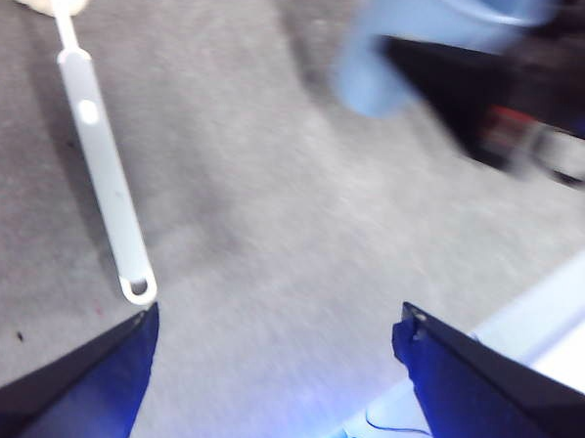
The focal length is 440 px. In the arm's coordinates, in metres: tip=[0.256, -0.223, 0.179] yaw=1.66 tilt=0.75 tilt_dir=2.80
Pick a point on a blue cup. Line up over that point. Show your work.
Blue cup: pixel (481, 22)
Spot straight below the gripper: (185, 347)
Error right in the picture ≈ 0.111 m
Error up in the picture ≈ 0.151 m
Picture right, in the arm's axes = (cos(yaw), sin(yaw)) = (cos(1.66), sin(1.66)) = (-0.089, 0.996)
Picture up, in the arm's axes = (-sin(yaw), cos(yaw)) = (-0.996, -0.089)
Move = error right * picture right + error up * picture up = 0.111 * (-0.089, 0.996) + 0.151 * (-0.996, -0.089) = (-0.160, 0.097) m
Goal = tip + move = (0.256, -0.223) + (-0.160, 0.097) = (0.096, -0.126) m
Length of the move = sqrt((-0.160)^2 + 0.097^2) = 0.187 m
Already lined up (within 0.02 m)? 0.187 >= 0.02, so no
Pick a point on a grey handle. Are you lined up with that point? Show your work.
Grey handle: pixel (83, 96)
Spot straight below the gripper: (185, 347)
Error right in the picture ≈ -0.077 m
Error up in the picture ≈ 0.154 m
Picture right, in the arm's axes = (cos(yaw), sin(yaw)) = (cos(1.66), sin(1.66)) = (-0.089, 0.996)
Picture up, in the arm's axes = (-sin(yaw), cos(yaw)) = (-0.996, -0.089)
Move = error right * picture right + error up * picture up = -0.077 * (-0.089, 0.996) + 0.154 * (-0.996, -0.089) = (-0.147, -0.090) m
Goal = tip + move = (0.256, -0.223) + (-0.147, -0.090) = (0.109, -0.313) m
Length of the move = sqrt((-0.147)^2 + (-0.090)^2) = 0.172 m
Lined up (within 0.02 m)? 0.172 >= 0.02, so no
